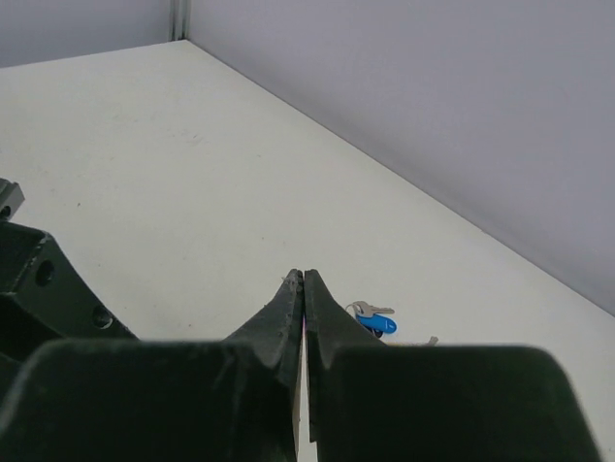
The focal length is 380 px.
Which is further off, the surface at 270,119 or the surface at 180,283? Answer in a sentence.
Of the surface at 270,119 and the surface at 180,283, the one with the larger depth is the surface at 270,119.
Distance from camera to the surface at 591,445: does it exceed 0.07 m?
no
Out of the surface at 556,251 and the surface at 275,69, which one is the farther away? Answer in a sentence.
Between the surface at 275,69 and the surface at 556,251, the one that lies farther from the camera is the surface at 275,69.
How far from the camera would you say the surface at 87,117 is? Answer in a sentence.
Looking through the camera, the surface at 87,117 is about 0.522 m away.
How much distance separates the camera from the surface at 399,94? Answer in a sentence.
The range from the camera to the surface at 399,94 is 0.622 m.
So how far is the surface at 180,283 from the surface at 591,445? Answer in a sentence.
The direct distance between the surface at 180,283 and the surface at 591,445 works out to 0.392 m.
